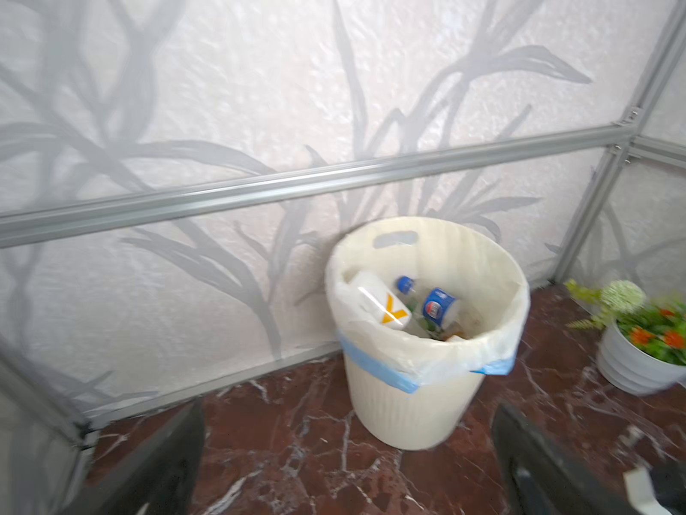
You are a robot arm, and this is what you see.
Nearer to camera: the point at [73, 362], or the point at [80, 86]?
The point at [80, 86].
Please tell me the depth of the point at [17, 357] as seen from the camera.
0.466 m.
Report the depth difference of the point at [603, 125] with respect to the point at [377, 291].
0.166 m.
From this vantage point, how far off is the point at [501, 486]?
0.455 m.
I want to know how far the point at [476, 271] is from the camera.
0.476 m.
